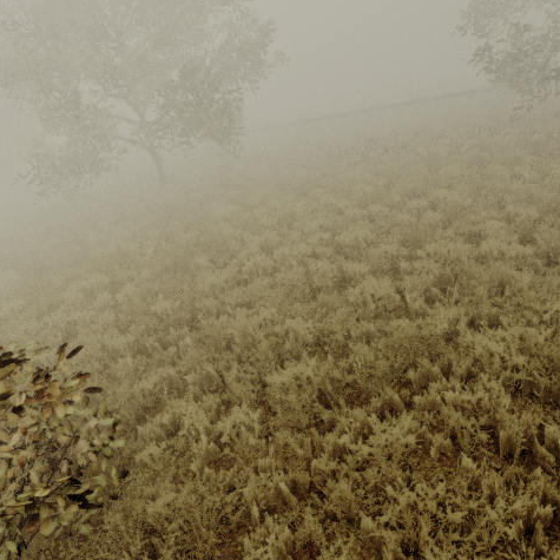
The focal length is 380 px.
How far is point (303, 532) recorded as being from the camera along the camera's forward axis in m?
3.44

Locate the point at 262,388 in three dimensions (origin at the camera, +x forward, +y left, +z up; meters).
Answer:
(5.33, 0.26, -1.49)

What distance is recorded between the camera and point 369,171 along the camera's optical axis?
46.0ft

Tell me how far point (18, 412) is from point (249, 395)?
8.84 feet

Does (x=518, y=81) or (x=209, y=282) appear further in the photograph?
(x=518, y=81)

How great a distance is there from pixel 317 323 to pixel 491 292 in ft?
9.13

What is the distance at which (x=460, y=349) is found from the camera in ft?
16.5

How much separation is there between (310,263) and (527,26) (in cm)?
1558

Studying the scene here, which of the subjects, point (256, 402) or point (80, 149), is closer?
point (256, 402)

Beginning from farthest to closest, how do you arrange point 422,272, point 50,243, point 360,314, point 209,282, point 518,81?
point 518,81, point 50,243, point 209,282, point 422,272, point 360,314

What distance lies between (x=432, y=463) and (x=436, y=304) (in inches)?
108

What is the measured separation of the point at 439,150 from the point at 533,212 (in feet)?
23.6

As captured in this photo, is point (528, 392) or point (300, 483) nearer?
point (300, 483)

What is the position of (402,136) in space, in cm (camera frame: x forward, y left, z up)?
(1867, -603, 716)

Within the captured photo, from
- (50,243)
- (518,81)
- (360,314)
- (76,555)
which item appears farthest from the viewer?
(518,81)

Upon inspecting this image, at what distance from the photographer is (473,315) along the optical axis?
5713 millimetres

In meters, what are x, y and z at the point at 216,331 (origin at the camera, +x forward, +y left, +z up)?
(6.39, 1.09, -0.86)

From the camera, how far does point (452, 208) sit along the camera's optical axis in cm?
913

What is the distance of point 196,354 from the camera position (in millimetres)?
5696

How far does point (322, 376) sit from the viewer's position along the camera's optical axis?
4.89m

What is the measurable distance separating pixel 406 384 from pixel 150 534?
3427 millimetres

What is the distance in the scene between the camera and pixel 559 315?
17.3ft

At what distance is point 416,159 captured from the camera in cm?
1443
